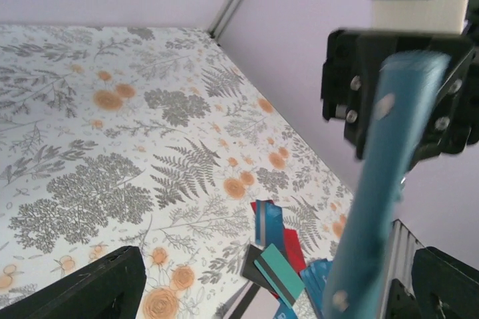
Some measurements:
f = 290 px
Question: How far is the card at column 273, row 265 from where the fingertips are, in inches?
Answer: 14.5 inches

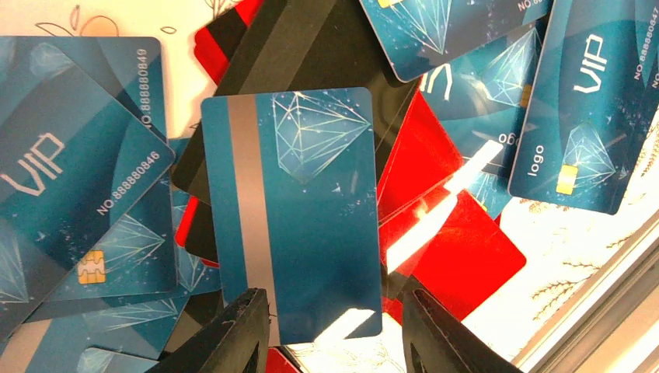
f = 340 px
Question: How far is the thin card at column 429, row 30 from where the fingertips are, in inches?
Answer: 3.5 inches

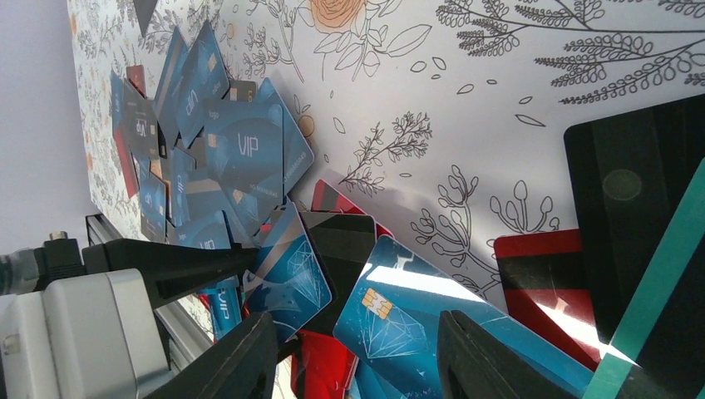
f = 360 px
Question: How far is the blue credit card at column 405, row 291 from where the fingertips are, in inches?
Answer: 1.6 inches

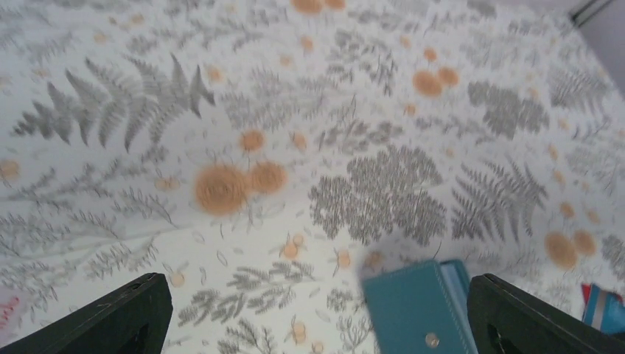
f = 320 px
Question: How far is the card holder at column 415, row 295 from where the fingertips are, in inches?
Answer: 6.3 inches

